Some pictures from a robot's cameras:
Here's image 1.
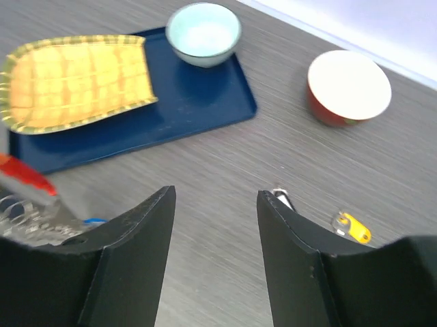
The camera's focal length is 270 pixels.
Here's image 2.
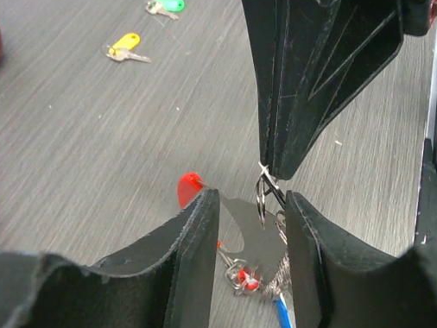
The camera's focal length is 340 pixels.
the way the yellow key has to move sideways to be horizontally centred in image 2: right.
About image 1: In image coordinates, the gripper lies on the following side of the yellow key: left.
